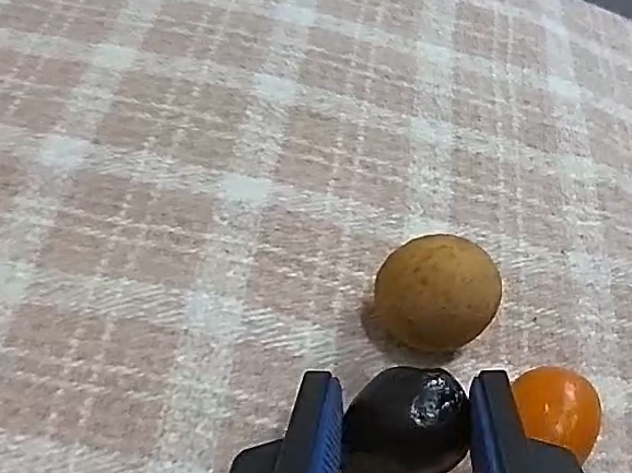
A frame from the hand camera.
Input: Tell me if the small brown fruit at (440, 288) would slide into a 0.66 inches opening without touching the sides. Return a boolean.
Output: false
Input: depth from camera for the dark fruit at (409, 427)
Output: 4.6 inches
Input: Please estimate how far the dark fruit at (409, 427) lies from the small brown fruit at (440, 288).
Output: 1.3 inches
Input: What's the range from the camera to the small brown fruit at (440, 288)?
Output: 5.5 inches
